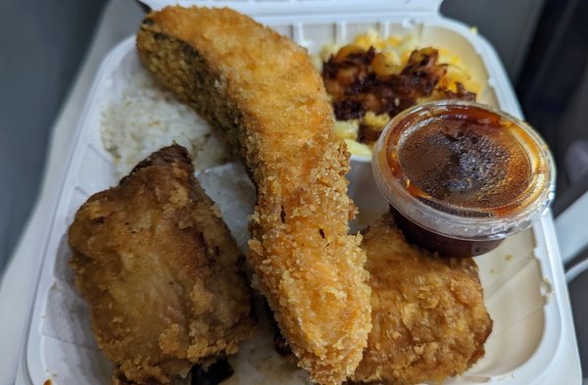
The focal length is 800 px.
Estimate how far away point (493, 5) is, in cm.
45.1
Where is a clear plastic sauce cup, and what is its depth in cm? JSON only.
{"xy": [463, 175], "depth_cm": 30.4}
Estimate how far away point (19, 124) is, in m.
0.40
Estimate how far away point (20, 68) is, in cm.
39.9
